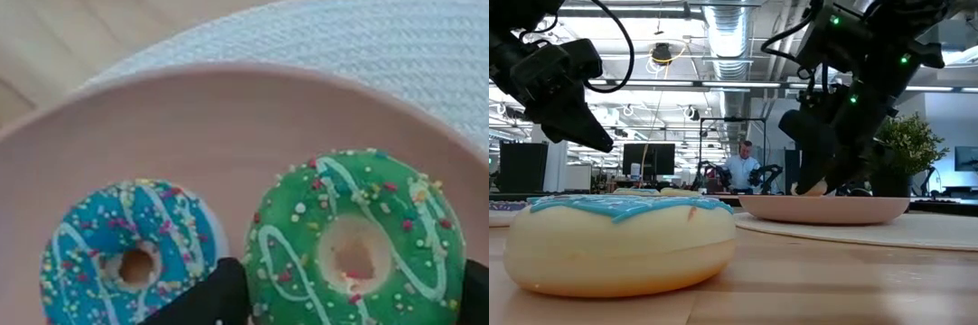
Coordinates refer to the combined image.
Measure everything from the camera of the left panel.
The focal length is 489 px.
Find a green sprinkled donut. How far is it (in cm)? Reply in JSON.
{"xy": [352, 259], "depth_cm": 9.8}
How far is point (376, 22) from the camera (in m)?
0.165
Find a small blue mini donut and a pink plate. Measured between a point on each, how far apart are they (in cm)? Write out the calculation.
Small blue mini donut: at (132, 265), depth ≈ 12.1 cm
Pink plate: at (5, 206), depth ≈ 13.1 cm
Difference in the image plane ≈ 4.1 cm
Depth difference = 13.1 − 12.1 = 1.0 cm
Total distance = √(difference in the image plane² + depth difference²) = √(4.1² + 1.0²) = 4.2 cm
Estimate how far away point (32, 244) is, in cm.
13.3
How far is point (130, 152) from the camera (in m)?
0.138
